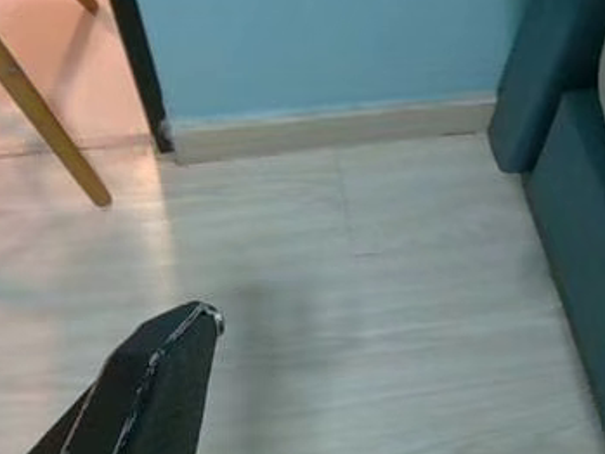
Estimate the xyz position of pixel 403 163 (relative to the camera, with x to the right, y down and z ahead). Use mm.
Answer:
(135, -85, 949)

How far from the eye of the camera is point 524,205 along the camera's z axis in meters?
0.908

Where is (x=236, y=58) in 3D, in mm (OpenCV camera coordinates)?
(-73, -189, 809)

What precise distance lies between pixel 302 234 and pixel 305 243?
13mm

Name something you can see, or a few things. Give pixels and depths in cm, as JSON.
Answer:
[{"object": "floor", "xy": [345, 343], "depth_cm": 83.1}]

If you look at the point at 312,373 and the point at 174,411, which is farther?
the point at 312,373

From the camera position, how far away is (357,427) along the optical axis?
787 mm

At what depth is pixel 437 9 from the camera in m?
0.778

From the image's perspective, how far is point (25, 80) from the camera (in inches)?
31.52

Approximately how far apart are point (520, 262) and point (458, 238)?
8.4cm

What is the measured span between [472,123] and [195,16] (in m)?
0.392

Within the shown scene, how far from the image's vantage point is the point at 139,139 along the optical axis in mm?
980

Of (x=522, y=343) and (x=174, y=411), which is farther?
(x=522, y=343)

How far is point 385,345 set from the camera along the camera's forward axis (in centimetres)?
82.8

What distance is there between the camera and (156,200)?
93.2cm

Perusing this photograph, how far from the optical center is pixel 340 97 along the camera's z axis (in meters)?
0.883

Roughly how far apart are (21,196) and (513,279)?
2.053ft
